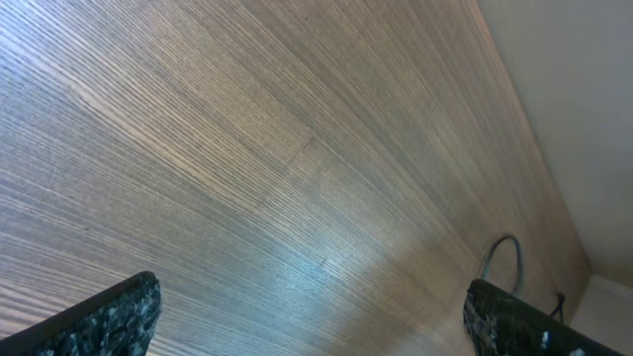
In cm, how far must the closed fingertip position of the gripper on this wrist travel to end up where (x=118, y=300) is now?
5.1

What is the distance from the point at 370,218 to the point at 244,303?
0.166m

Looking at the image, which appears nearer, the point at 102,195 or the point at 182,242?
the point at 102,195

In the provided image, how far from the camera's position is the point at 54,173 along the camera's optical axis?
0.696 ft

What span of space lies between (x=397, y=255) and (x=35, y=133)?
375 mm

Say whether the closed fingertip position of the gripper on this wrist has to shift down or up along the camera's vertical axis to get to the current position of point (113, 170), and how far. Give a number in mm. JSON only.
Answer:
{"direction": "up", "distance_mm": 40}

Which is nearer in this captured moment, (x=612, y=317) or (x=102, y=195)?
(x=102, y=195)

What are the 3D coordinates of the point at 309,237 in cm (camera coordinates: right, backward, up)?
(-0.8, -33.3, -6.1)

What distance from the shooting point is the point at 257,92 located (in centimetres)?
27.6

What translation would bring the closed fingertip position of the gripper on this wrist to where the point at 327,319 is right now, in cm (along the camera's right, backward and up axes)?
(1.3, -27.3, -12.9)

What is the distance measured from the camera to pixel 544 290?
69.8 cm

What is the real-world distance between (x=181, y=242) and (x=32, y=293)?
0.323ft

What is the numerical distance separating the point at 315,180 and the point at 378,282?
0.557 ft

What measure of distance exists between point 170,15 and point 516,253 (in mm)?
654

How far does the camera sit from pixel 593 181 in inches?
22.45

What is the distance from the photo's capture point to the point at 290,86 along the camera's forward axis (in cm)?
29.2

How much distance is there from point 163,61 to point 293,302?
0.834 feet

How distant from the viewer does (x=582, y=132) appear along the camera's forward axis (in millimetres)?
491

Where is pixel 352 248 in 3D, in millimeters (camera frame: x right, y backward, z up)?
(41, -368, -80)

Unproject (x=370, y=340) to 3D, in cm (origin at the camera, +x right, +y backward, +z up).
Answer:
(6.9, -41.5, -21.1)

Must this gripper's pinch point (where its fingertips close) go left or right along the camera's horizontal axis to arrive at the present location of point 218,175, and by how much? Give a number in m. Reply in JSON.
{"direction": "left", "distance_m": 0.083}

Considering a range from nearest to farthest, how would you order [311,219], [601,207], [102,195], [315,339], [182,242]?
[102,195], [182,242], [311,219], [315,339], [601,207]

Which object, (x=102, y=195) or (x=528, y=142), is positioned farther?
(x=528, y=142)

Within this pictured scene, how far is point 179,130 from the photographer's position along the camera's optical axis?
24.9cm

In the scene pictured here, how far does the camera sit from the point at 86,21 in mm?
207

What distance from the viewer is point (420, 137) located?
1.302 feet

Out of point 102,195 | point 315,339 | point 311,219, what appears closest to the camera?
point 102,195
